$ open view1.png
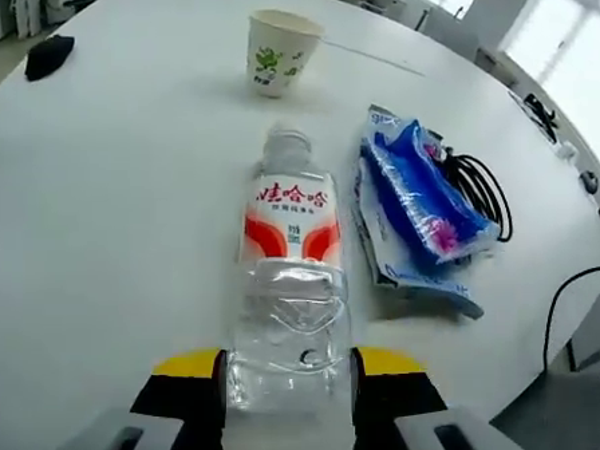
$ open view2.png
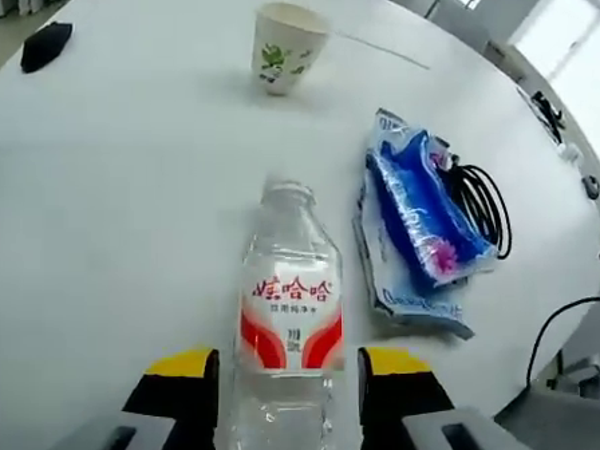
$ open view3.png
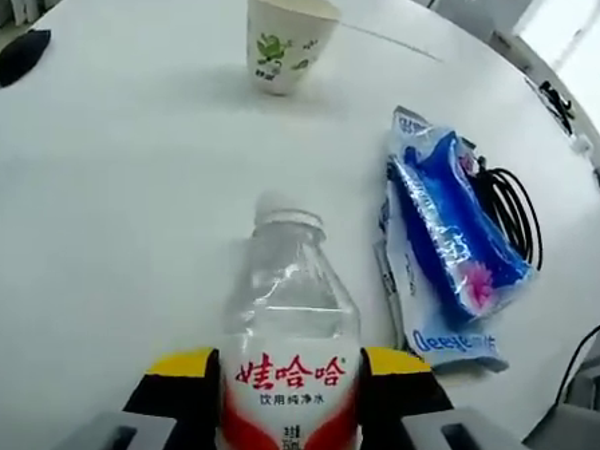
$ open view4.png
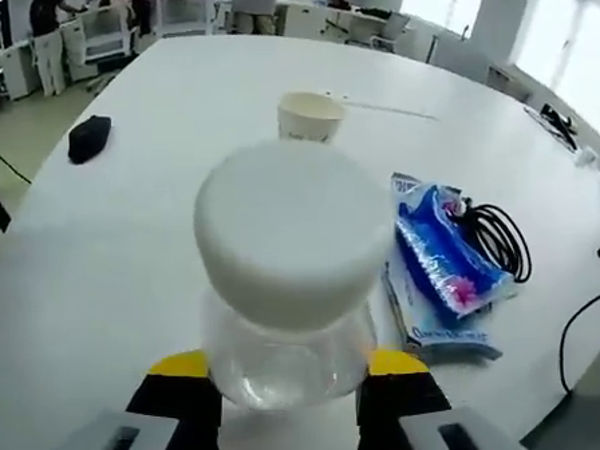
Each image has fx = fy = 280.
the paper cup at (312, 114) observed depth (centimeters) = 28.8
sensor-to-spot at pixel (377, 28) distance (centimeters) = 274.9
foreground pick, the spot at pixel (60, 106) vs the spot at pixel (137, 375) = spot at pixel (137, 375)
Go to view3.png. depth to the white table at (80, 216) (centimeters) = 13.1
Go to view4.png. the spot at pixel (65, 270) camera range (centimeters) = 19.7
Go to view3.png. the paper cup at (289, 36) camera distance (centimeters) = 16.8
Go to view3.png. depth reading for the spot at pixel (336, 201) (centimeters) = 18.8
